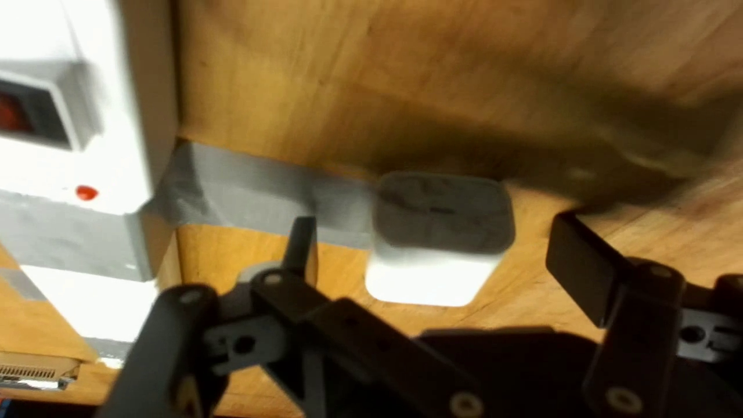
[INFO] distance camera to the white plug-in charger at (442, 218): 127 mm.
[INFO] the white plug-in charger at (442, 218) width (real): 40 mm.
